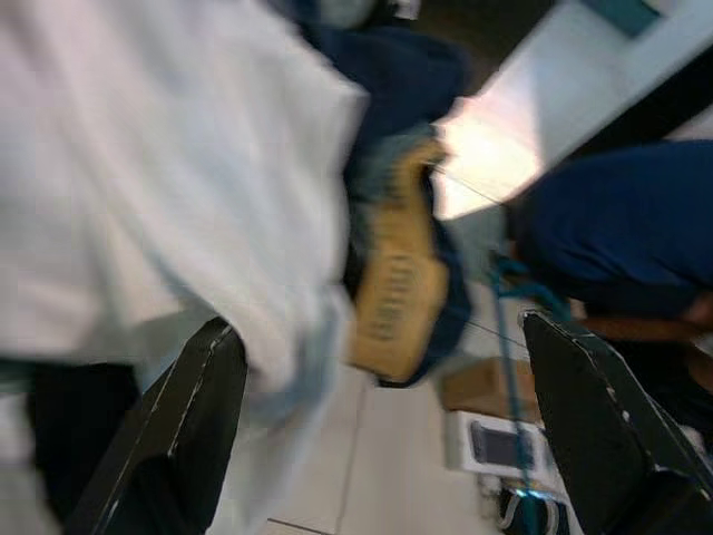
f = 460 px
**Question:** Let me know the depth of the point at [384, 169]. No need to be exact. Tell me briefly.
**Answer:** Maybe 23 centimeters.

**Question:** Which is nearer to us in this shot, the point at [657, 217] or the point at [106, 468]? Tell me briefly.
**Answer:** The point at [106, 468], I think.

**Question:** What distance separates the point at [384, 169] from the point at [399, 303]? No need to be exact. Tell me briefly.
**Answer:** I'd say 7 centimeters.

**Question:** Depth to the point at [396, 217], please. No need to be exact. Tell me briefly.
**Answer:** Its depth is about 22 centimeters.

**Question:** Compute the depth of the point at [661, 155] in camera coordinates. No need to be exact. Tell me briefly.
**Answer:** Maybe 93 centimeters.

